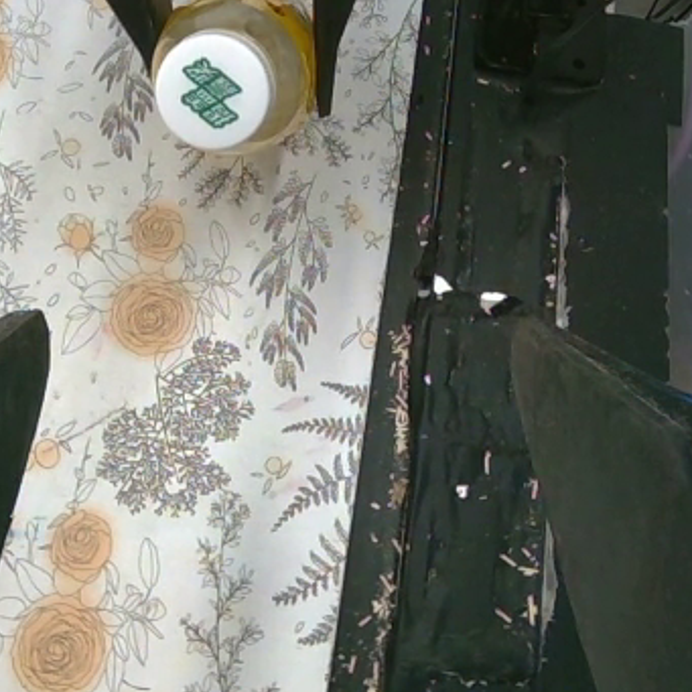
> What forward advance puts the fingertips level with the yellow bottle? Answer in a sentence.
Measured along the approach axis, the fingertips are short of the yellow bottle by 77 millimeters.
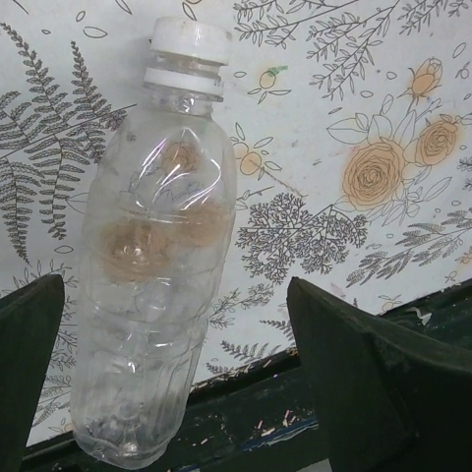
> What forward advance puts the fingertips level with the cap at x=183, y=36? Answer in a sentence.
Measured along the approach axis, the fingertips are short of the cap at x=183, y=36 by 63 millimeters.
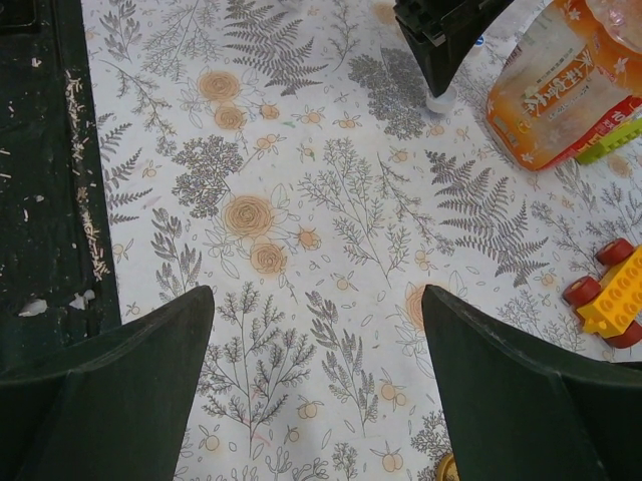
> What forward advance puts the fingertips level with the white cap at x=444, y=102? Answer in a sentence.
Measured along the approach axis, the fingertips are short of the white cap at x=444, y=102 by 292 millimeters.
